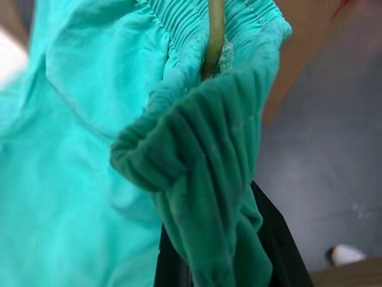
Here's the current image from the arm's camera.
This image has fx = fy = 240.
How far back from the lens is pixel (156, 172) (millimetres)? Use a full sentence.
Measured from the camera, pixel (156, 172) is 62 millimeters away.
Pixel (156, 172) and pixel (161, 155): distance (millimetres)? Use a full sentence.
The vector from pixel (156, 172) to pixel (161, 155) has a length of 5 millimeters.
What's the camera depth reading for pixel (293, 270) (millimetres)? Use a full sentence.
Pixel (293, 270) lies at roughly 58 millimeters from the camera.
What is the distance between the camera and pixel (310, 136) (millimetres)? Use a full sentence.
From the lens, pixel (310, 136) is about 969 millimeters away.
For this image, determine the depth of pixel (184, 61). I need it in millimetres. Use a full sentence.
The camera is separated from pixel (184, 61) by 81 millimeters.
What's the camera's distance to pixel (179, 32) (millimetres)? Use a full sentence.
The z-distance from the camera to pixel (179, 32) is 114 millimeters.
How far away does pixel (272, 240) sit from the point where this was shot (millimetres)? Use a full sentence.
The camera sees pixel (272, 240) at a depth of 64 millimeters.
